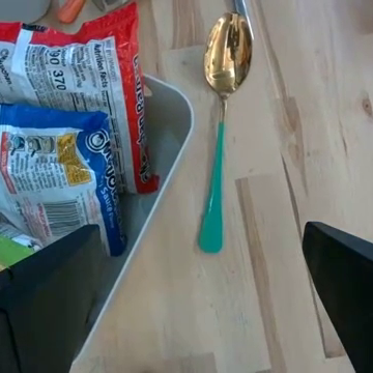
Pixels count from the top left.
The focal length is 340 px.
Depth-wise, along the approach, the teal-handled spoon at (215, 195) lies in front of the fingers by one hundred seventy millimetres.
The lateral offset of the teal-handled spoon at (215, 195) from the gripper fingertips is twenty-one millimetres right.
